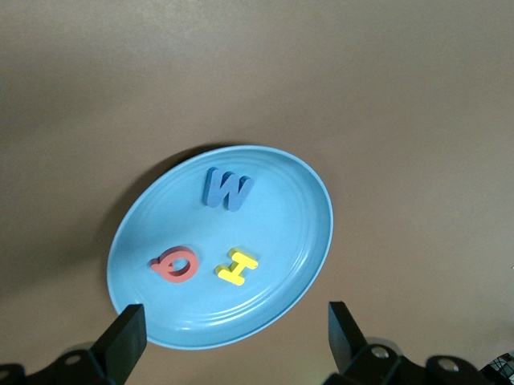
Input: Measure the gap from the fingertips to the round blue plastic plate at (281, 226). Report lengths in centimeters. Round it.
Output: 14 cm
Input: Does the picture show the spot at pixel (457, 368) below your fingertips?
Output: yes
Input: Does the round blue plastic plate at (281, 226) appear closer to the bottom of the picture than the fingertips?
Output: no
